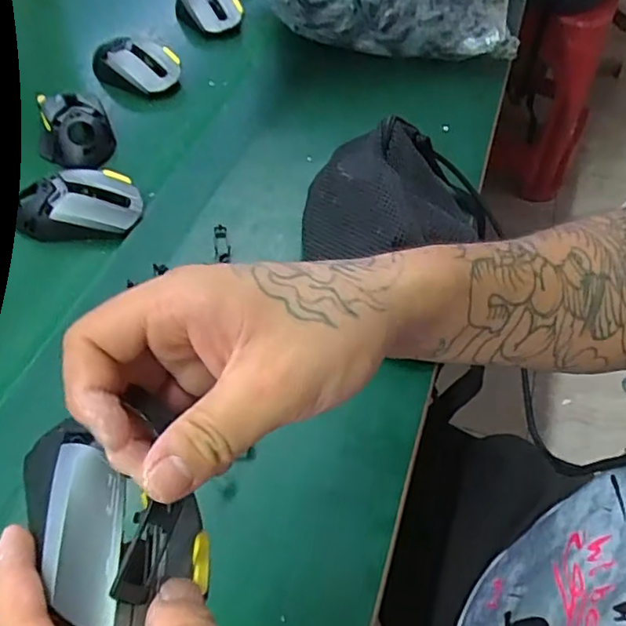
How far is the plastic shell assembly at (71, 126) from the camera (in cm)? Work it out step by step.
Edge pixels: (39, 141), (116, 141)
True size: about 7.8 cm
Apparent size = 116 - 39 = 77 px
Focal length: about 600 px
Distance from the camera = focal length * true size / apparent size = 600 * 7.8 / 77 = 60.8 cm
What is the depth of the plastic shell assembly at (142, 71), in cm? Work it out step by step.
Edge pixels: (93, 54), (180, 76)
True size: about 10.2 cm
Apparent size = sqrt((180 - 93)^2 + (76 - 54)^2) = 90 px
Distance from the camera = focal length * true size / apparent size = 600 * 10.2 / 90 = 68.0 cm
